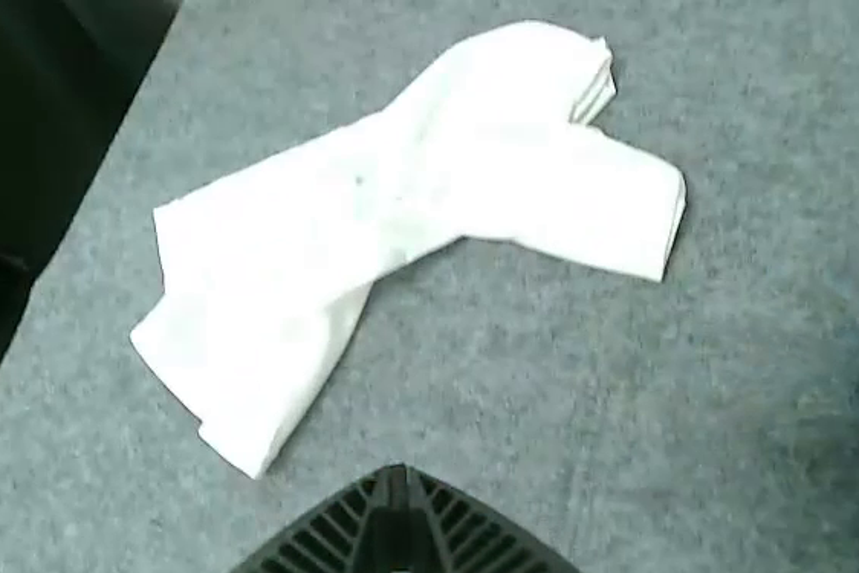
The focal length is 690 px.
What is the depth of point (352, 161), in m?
0.417
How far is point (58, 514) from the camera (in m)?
0.399
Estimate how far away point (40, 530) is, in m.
0.398
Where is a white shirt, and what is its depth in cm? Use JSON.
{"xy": [407, 229], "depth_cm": 37.6}
